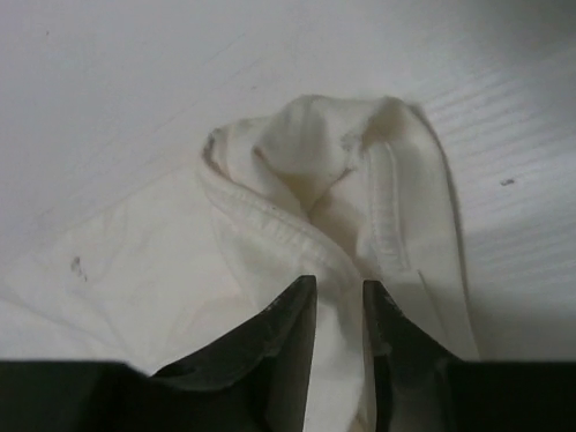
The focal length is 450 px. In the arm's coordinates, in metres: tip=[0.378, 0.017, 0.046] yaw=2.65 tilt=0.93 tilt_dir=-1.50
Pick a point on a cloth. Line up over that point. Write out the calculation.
Cloth: pixel (328, 188)
Where the gripper would land: (387, 276)
Gap right in the image ≈ -0.021 m
Gap up in the image ≈ 0.033 m
Image right, in the arm's axes = (cos(yaw), sin(yaw)) = (cos(2.65), sin(2.65)) = (-0.882, 0.472)
Image up, in the arm's axes = (-sin(yaw), cos(yaw)) = (-0.472, -0.882)
Move = gap right × image right + gap up × image up = -0.021 × (-0.882, 0.472) + 0.033 × (-0.472, -0.882) = (0.003, -0.039) m
New position = tip + move = (0.378, 0.017) + (0.003, -0.039) = (0.381, -0.022) m
Distance to move = √(0.003² + (-0.039)²) = 0.039 m
Lined up before the move (within 0.02 m)? 0.039 ≥ 0.02, so no
